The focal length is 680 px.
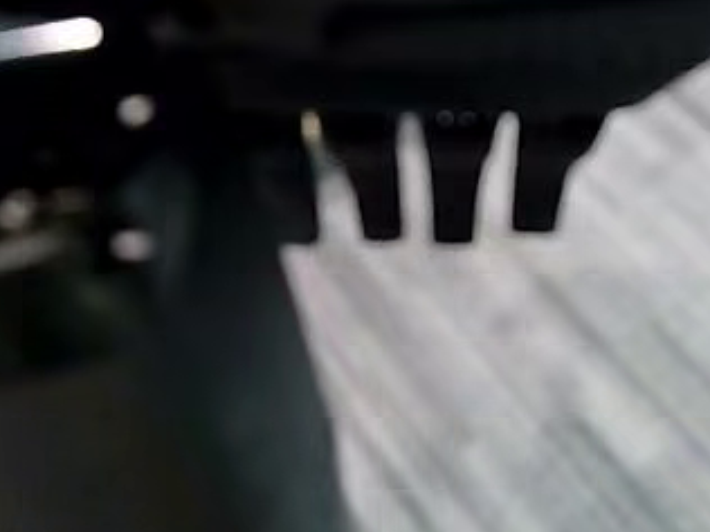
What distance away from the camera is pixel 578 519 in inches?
20.33

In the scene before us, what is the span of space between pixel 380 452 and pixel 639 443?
21.8cm

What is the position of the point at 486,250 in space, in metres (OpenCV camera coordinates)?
(0.121, -0.015, 0.607)

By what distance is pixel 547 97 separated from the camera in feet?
0.239

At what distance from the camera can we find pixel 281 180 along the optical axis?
0.123 metres

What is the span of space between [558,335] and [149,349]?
1.748ft

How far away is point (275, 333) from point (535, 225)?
60 mm

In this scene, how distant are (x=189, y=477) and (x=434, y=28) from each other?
5.3 cm

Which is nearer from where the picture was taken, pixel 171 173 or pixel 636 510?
pixel 171 173

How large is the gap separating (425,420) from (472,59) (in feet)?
1.782

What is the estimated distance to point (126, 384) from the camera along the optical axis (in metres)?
0.068

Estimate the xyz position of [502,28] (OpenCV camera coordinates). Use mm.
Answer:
(14, -22, 61)

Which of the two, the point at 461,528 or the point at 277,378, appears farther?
the point at 461,528

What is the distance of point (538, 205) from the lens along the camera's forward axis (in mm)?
115

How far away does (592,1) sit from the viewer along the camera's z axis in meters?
0.056

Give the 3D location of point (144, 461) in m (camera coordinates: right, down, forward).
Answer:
(-0.021, 0.020, 0.073)

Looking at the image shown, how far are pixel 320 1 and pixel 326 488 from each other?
0.061 m

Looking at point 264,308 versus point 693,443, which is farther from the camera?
point 693,443

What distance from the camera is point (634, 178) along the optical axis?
575 mm

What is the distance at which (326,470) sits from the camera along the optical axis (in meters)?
0.090

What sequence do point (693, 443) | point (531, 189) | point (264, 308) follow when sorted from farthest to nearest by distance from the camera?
point (693, 443), point (531, 189), point (264, 308)

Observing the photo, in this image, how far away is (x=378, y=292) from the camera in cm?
63.5

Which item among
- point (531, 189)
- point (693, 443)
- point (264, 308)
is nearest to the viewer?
point (264, 308)
